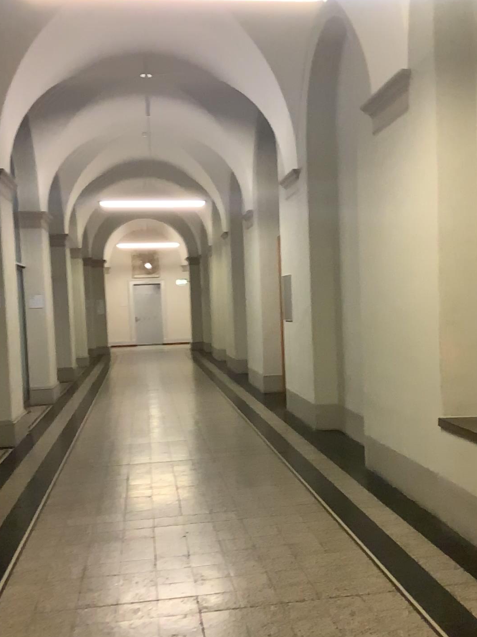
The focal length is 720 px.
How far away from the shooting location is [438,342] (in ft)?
15.5

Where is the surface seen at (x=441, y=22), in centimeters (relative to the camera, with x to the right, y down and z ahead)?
(129, -187, 453)

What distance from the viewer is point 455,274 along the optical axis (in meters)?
4.66

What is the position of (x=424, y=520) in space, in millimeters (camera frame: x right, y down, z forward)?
(1223, 1325, 4611)

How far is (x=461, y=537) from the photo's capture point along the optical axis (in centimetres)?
421

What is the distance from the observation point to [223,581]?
3.76 m

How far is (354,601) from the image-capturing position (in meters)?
3.44

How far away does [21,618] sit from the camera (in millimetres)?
3411

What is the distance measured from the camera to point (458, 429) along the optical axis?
4.30m

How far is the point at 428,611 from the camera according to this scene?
3283 mm

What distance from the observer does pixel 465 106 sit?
4.53 m

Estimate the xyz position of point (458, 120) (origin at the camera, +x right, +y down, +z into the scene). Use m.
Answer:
(1.41, -1.26, 4.56)
